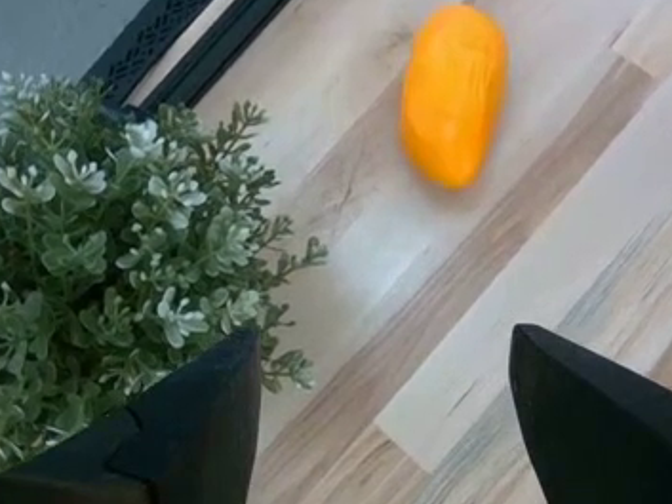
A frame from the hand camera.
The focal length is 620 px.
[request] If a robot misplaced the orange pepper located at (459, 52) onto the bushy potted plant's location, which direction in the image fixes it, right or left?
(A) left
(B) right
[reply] B
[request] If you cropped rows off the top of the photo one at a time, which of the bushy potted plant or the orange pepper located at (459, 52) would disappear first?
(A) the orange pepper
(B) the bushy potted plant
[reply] A
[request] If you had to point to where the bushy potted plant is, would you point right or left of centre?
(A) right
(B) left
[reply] B
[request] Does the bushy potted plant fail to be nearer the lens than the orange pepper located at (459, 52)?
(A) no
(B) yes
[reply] A
